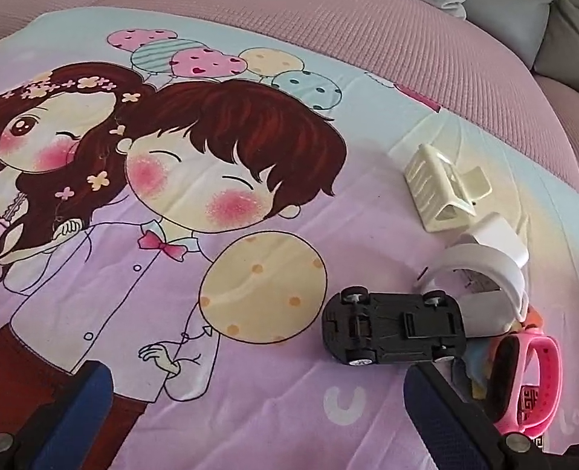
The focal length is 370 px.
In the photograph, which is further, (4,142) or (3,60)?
(3,60)

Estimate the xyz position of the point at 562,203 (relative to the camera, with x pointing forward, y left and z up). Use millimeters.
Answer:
(299, -276, 37)

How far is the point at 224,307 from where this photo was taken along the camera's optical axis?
173 millimetres

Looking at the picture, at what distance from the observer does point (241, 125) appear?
9.55 inches

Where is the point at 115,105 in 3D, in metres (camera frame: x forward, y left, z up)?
(0.230, 0.120, 0.094)

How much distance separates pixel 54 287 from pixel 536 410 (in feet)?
0.859

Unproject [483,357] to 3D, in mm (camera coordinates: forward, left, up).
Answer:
(169, -104, -62)

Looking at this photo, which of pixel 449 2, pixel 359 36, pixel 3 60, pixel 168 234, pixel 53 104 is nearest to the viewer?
pixel 168 234

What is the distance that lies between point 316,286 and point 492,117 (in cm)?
35.0

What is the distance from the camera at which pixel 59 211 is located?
180mm

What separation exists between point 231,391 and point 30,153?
0.194 meters

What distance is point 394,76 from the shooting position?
0.377 meters

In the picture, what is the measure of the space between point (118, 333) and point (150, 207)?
0.075m

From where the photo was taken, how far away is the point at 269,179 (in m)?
0.220

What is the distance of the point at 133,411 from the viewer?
13.3 centimetres

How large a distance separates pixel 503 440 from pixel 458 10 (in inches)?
31.73

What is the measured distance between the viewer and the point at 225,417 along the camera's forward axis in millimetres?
142

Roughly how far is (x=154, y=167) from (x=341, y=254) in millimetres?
120

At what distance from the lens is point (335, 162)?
242 millimetres

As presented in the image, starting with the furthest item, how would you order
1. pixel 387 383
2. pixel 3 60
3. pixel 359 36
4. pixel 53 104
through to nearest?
1. pixel 359 36
2. pixel 3 60
3. pixel 53 104
4. pixel 387 383

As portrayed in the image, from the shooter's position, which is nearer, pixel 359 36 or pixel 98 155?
pixel 98 155

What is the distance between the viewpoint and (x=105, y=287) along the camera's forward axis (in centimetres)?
16.4

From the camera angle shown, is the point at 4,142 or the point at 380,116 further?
the point at 380,116
